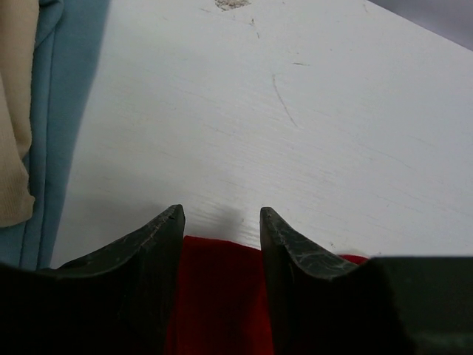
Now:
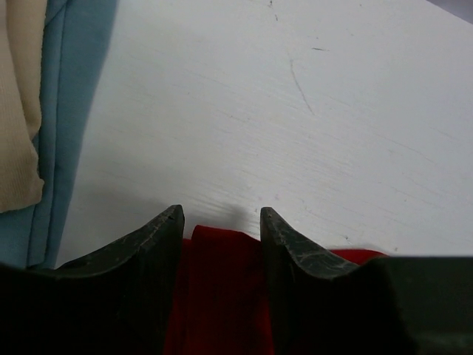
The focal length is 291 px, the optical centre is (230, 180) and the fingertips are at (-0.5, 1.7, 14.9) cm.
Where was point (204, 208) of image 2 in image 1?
[192, 220]
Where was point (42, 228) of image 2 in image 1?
[33, 244]
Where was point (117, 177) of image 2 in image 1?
[107, 191]
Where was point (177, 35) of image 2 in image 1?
[163, 54]
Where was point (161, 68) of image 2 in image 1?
[148, 85]
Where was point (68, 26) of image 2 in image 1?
[57, 48]
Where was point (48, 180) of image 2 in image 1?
[39, 196]
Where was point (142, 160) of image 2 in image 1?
[132, 175]
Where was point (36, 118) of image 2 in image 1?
[26, 137]
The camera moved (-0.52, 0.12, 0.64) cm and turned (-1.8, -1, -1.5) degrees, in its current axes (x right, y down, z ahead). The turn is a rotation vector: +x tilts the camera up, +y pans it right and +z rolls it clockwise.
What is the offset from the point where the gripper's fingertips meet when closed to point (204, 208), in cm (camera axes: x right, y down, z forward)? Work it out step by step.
Same point in image 1: (192, 220)
Lens distortion: small
Corrected for the turn = (192, 220) rotated by (1.8, 1, 1.5) degrees = (196, 210)
Shift in x = 196 - 204 = -8 px, too small to triangulate
Depth ≈ 17.2 cm
Right of the camera = (x - centre x) × depth / focal length = (204 - 230) × 17.2 / 291 = -1.5 cm
Down from the camera = (y - centre y) × depth / focal length = (208 - 180) × 17.2 / 291 = 1.7 cm
Offset = (right, down, depth) - fingertips = (-1.5, 1.7, 17.2) - (-0.5, 1.7, 14.9) = (-1.0, 0.0, 2.3) cm
Would closing now pinch that exact spot? maybe
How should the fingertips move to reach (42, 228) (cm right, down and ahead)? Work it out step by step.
Same point in image 1: (33, 244)
Lens distortion: small
Corrected for the turn = (33, 244) rotated by (1.8, 1, 1.5) degrees = (40, 229)
Shift in x = 40 - 42 = -2 px, too small to triangulate
Depth ≈ 14.0 cm
Right of the camera ≈ -9.2 cm
Down from the camera ≈ 2.4 cm
Offset = (right, down, depth) - fingertips = (-9.2, 2.4, 14.0) - (-0.5, 1.7, 14.9) = (-8.7, 0.7, -0.9) cm
Would closing now pinch that exact spot? no
